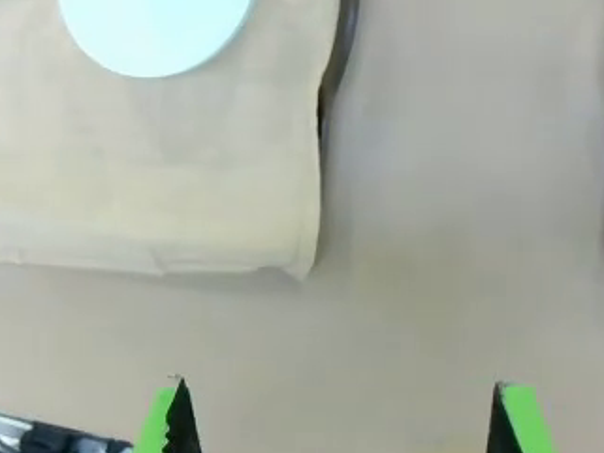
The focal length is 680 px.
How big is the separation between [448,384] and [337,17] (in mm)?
232

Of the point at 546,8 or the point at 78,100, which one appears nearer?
the point at 546,8

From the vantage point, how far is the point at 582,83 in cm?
37.1

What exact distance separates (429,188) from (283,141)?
90 mm

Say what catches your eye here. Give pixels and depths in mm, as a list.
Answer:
- mat (61, 170): 419 mm

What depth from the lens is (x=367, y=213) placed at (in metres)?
0.406

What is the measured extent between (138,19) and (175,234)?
12.6cm

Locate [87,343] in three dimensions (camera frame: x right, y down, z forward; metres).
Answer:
(-0.149, 0.081, 0.455)

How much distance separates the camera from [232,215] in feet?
1.299

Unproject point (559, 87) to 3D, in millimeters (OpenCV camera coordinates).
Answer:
(150, -81, 374)

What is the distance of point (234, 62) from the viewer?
0.394 metres

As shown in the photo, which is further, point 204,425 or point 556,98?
point 204,425

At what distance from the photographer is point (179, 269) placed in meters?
0.431

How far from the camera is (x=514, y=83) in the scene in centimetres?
37.8

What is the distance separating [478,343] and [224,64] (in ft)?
0.750

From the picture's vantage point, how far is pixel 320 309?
42.2 cm

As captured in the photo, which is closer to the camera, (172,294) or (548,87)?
(548,87)

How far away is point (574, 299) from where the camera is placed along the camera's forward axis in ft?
1.290
